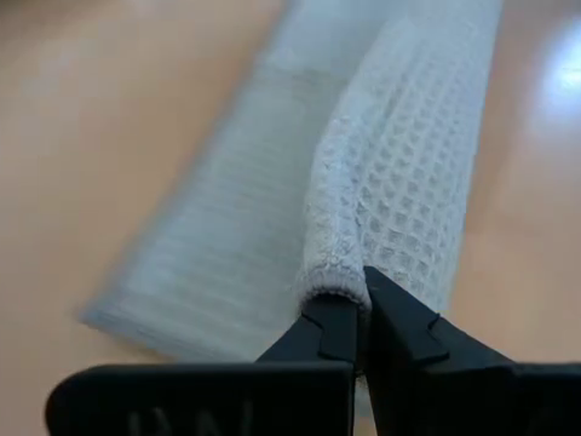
> How far away does pixel <59, 191> sit from the point where this was shot?
1. 192 mm 2. 344 mm 3. 107 mm
1
> What depth would a depth sensor at the camera report for pixel <30, 206>?
1. 121 mm 2. 187 mm
2
> I'd like to know the distance between pixel <30, 206> and pixel <102, 158>.
1. 19 mm 2. 39 mm 3. 79 mm 4. 9 mm
2
> i need the depth for pixel <170, 299>
1. 164 mm 2. 645 mm 3. 1277 mm 4. 325 mm
1
> What's the distance from my viewpoint to pixel <490, 259>?
1. 114 mm 2. 178 mm
2
> I want the one farther from the camera, pixel <185, 167> or pixel <30, 49>.
1. pixel <185, 167> 2. pixel <30, 49>
2
> What's the depth of pixel <102, 158> in this frame?
1. 472 mm 2. 310 mm 3. 204 mm 4. 134 mm
3
